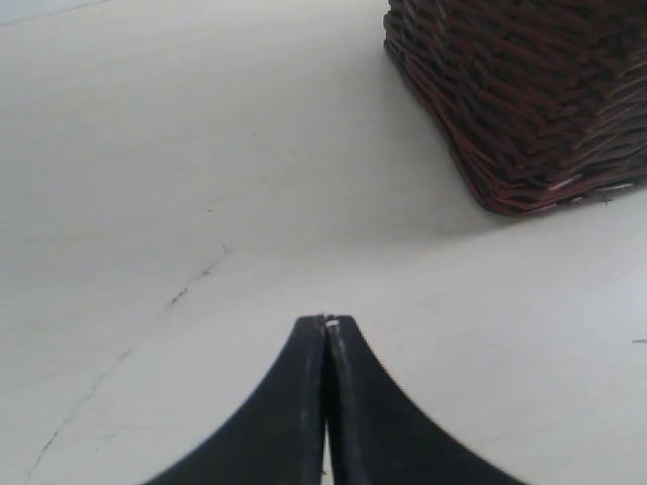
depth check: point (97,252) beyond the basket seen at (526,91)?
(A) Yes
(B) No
(A) Yes

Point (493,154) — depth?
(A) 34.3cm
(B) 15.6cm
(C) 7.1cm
(A) 34.3cm

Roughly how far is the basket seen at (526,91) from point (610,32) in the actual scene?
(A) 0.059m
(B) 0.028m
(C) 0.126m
(A) 0.059m

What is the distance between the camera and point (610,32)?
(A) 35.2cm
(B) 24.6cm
(B) 24.6cm

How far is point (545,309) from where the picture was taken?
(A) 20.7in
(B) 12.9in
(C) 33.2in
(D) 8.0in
(B) 12.9in

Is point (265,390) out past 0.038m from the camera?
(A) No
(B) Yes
(B) Yes

